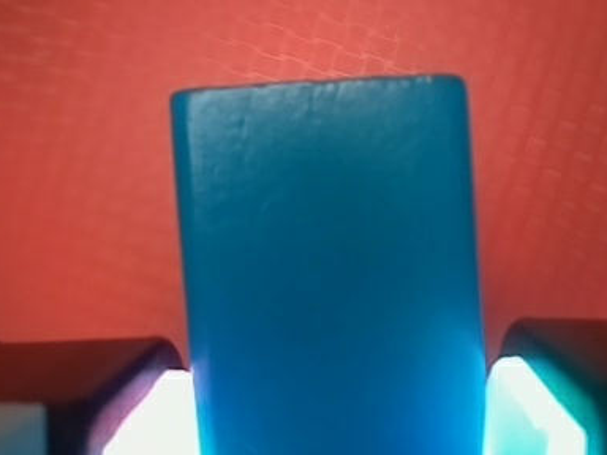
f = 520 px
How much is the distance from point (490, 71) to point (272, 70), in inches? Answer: Around 2.8 in, point to point.
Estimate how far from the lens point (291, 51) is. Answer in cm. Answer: I'd estimate 16.5 cm.
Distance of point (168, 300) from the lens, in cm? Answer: Roughly 17.6 cm from the viewpoint.
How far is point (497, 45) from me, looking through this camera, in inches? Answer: Close to 6.4 in.
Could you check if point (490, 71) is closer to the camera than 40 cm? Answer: Yes.
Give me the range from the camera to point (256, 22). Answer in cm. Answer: The camera is 16.4 cm from point (256, 22).
